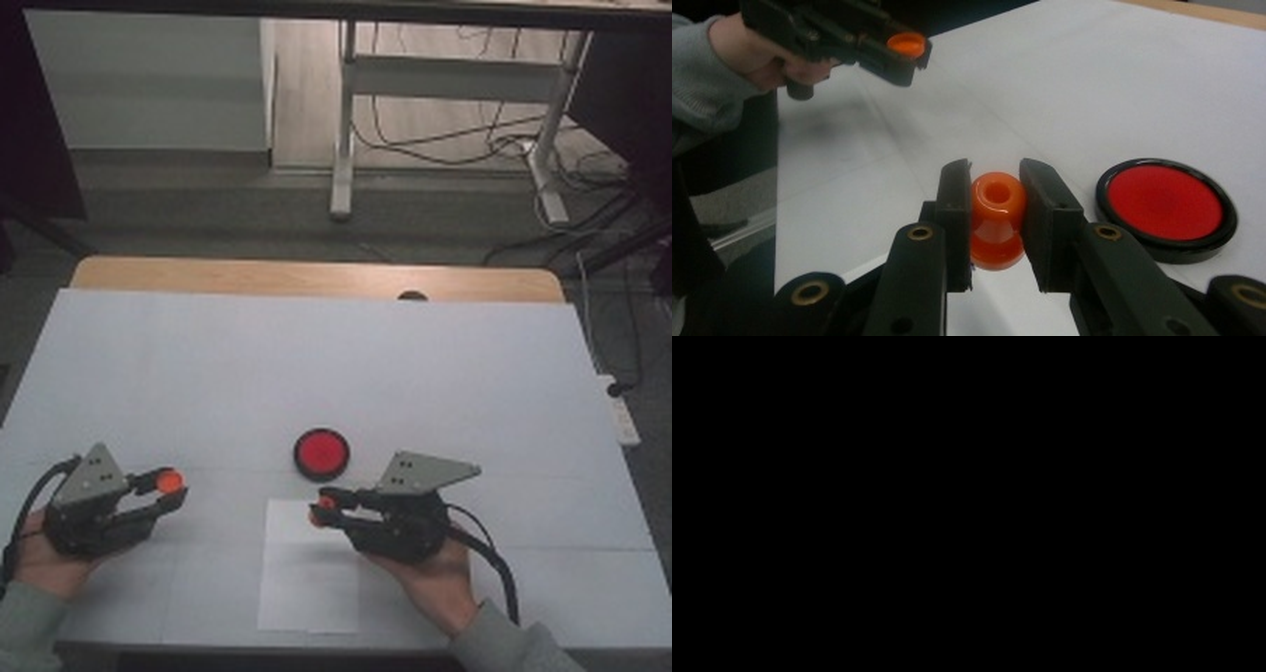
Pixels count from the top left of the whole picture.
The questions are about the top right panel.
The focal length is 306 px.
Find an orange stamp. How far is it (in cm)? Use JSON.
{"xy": [996, 217], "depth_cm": 8.2}
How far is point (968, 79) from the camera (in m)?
0.348
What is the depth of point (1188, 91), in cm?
26.2
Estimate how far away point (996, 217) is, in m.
0.082
